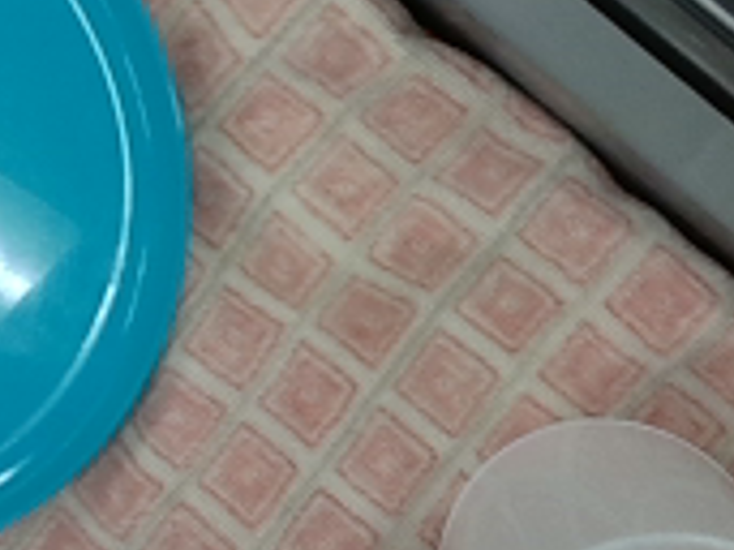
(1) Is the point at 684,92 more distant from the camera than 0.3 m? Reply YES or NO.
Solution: NO.
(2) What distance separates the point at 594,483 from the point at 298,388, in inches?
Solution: 2.7 in.
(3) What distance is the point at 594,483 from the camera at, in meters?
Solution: 0.257 m.
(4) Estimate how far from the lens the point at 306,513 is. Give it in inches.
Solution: 11.4 in.
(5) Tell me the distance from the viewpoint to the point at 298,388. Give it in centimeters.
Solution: 29.0 cm.
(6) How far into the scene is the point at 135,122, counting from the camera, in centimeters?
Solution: 26.9 cm.
